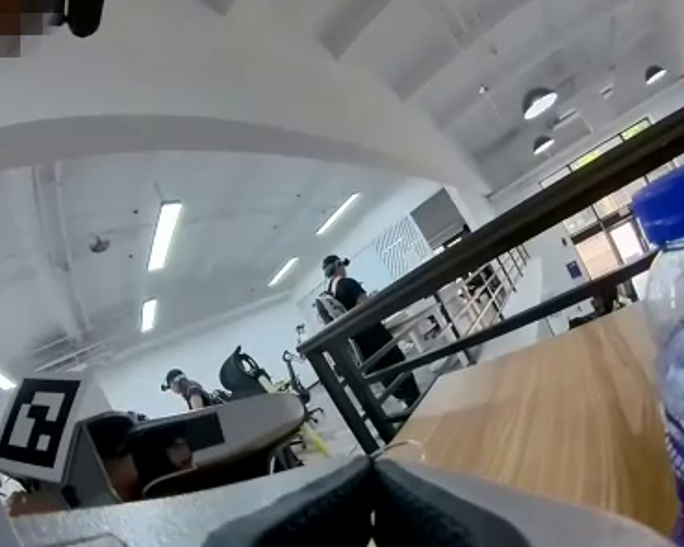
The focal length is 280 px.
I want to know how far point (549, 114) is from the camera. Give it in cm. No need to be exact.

541

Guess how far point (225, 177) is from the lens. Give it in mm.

4297

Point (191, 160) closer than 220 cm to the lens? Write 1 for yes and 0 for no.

0

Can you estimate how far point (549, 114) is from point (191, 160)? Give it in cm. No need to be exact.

748

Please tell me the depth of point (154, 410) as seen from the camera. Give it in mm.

5118

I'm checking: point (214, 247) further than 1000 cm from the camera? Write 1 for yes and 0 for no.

0

